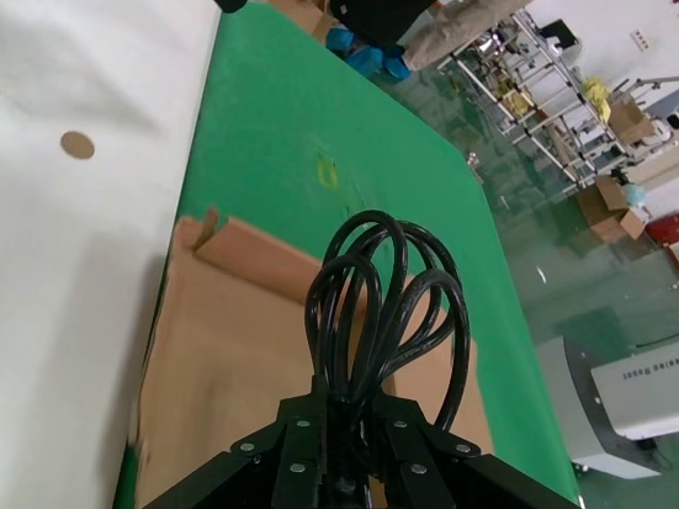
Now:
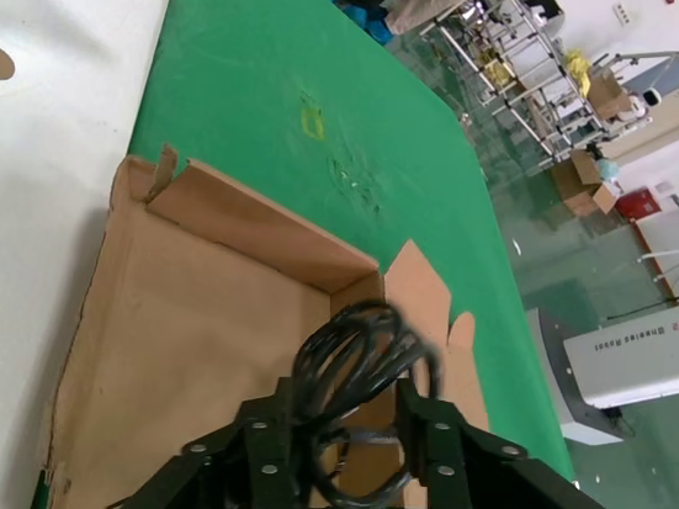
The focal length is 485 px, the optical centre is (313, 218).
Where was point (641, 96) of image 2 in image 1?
[665, 120]
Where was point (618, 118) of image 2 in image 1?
[642, 143]
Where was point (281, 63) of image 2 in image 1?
[300, 123]
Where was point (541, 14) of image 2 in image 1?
[557, 44]
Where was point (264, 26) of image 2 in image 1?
[285, 92]
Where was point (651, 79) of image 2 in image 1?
[674, 103]
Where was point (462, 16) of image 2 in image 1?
[479, 48]
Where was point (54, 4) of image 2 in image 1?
[120, 94]
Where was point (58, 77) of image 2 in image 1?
[125, 153]
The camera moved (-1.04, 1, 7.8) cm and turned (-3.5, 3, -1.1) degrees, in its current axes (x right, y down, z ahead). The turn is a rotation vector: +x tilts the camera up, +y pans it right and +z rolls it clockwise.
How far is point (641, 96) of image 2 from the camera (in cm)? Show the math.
In image 1: (665, 120)
Lens distortion: small
Without the rotation = (665, 120) rotated by (3.5, -3, 1.1) degrees = (634, 99)
Disparity in x = 634 − 641 = -7 px, too small to triangulate
Depth ≈ 471.1 cm
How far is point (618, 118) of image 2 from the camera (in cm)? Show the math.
In image 1: (642, 143)
Lens distortion: small
Without the rotation = (642, 143) rotated by (3.5, -3, 1.1) degrees = (611, 121)
Disparity in x = 611 − 618 = -7 px, too small to triangulate
Depth ≈ 468.6 cm
